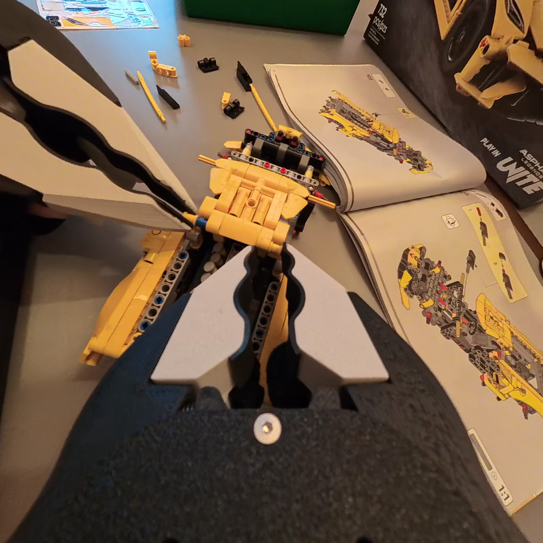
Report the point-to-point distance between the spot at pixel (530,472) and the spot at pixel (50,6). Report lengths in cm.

70.1

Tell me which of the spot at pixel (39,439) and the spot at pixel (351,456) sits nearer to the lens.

spot at pixel (351,456)

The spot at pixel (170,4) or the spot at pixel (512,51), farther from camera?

spot at pixel (170,4)

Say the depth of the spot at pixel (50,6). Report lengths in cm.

29.4

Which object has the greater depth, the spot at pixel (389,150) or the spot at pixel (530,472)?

spot at pixel (389,150)

